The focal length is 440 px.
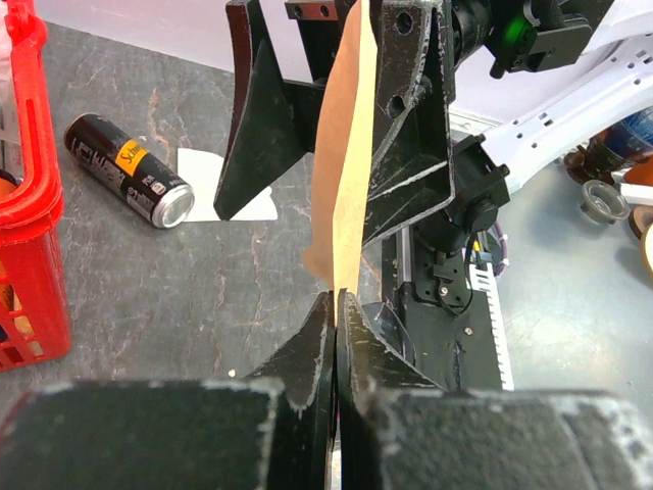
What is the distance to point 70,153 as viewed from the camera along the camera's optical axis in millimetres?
519

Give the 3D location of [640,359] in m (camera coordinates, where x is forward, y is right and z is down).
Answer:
(0.553, 0.408, 0.150)

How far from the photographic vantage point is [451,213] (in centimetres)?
47.7

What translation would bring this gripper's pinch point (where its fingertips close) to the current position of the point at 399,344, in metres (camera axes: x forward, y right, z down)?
(0.336, 0.077, 0.091)

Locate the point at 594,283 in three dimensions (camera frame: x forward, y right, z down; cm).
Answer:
(61.4, 38.4, 5.5)

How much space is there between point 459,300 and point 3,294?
441mm

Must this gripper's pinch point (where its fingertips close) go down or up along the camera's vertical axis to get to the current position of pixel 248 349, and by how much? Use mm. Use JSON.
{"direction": "down", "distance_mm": 85}

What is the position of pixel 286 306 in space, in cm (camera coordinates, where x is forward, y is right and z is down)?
(47.6, -4.3, 6.6)

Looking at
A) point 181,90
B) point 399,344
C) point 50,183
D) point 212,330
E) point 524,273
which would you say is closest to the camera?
point 50,183

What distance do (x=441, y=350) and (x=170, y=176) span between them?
1.147 ft

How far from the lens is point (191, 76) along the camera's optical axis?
2.147 feet

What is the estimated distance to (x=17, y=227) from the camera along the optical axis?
0.678 feet

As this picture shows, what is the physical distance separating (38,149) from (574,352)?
578 mm

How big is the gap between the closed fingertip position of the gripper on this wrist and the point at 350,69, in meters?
0.07

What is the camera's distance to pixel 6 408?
1.183 feet

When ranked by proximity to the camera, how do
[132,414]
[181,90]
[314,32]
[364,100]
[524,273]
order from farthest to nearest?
[181,90], [524,273], [314,32], [364,100], [132,414]

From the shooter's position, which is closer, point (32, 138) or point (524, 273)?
point (32, 138)

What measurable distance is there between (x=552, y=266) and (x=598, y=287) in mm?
73

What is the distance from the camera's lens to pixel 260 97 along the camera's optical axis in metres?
0.26

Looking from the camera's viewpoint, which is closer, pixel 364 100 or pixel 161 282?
pixel 364 100

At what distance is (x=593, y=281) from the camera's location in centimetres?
61.5

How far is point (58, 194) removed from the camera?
217mm

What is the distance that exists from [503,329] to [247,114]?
41.7 centimetres

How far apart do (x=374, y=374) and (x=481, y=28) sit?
26.3 cm

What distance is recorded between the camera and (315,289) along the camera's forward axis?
499 millimetres

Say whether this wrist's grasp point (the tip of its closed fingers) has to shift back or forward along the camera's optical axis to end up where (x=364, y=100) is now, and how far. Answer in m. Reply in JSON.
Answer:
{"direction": "back", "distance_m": 0.029}

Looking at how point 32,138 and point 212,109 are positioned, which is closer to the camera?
point 32,138
